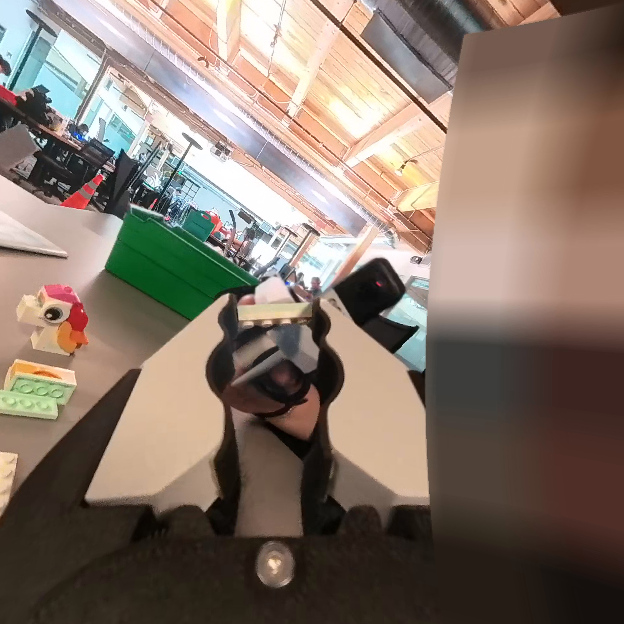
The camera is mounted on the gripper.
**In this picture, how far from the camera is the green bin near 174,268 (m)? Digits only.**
0.493

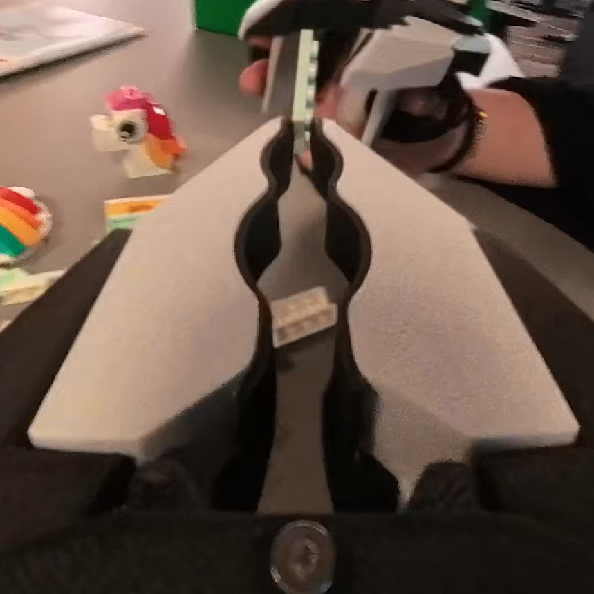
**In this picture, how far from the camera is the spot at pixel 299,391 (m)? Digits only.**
0.221

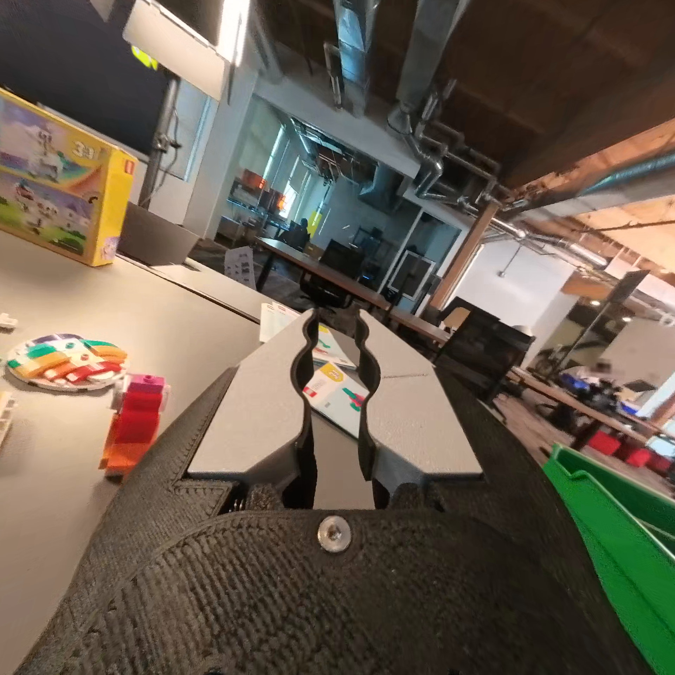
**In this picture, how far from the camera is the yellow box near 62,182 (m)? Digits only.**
0.320

